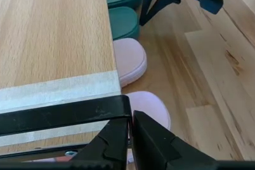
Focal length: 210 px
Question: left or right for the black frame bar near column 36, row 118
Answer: left

